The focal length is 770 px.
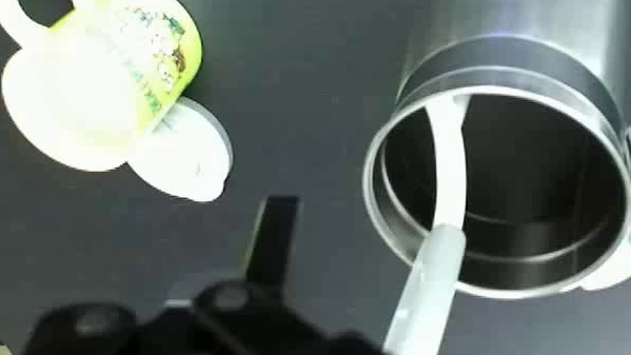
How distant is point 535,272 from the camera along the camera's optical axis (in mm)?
259

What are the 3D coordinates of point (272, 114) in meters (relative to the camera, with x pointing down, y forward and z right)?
(-0.044, 0.540, -0.030)

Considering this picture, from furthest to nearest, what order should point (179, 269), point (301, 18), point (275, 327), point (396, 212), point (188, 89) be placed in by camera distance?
point (179, 269) > point (188, 89) > point (301, 18) > point (396, 212) > point (275, 327)

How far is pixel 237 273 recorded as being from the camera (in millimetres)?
653

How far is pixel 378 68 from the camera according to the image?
0.49m

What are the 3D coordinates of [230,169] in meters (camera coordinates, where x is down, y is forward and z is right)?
(-0.007, 0.584, -0.063)

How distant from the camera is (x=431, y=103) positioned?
0.23m

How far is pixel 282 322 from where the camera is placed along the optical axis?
0.367 ft

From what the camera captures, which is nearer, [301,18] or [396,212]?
[396,212]

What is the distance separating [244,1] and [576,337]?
0.35 m

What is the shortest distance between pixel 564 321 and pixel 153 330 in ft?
1.70

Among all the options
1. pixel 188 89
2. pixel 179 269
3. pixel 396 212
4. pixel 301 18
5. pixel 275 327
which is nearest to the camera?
pixel 275 327

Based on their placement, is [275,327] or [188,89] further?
[188,89]

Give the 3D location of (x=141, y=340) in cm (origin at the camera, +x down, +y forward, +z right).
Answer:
(2.3, 11.4, -2.5)

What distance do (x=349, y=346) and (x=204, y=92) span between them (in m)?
0.46

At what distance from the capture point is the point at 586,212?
0.837 ft

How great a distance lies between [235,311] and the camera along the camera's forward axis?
11.4cm

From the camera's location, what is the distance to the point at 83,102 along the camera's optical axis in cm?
46.5

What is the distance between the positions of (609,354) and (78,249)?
1.481 ft

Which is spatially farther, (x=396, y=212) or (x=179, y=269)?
(x=179, y=269)

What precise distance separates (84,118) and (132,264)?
0.793ft

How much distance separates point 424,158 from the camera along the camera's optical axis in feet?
0.91

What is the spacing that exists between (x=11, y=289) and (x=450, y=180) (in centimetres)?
61.8
